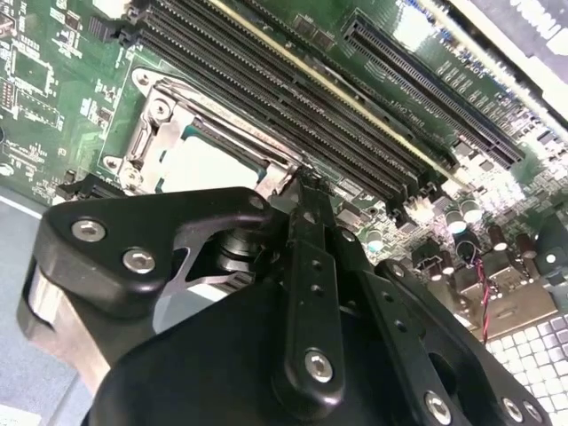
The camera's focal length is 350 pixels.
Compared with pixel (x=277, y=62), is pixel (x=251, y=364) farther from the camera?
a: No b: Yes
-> a
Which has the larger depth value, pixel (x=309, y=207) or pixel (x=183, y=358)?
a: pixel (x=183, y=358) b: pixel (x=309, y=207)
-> b
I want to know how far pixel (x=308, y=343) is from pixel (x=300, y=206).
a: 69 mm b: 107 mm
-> a
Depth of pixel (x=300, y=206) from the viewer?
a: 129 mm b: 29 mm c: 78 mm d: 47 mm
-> a
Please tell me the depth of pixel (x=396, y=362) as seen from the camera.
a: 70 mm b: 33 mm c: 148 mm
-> a
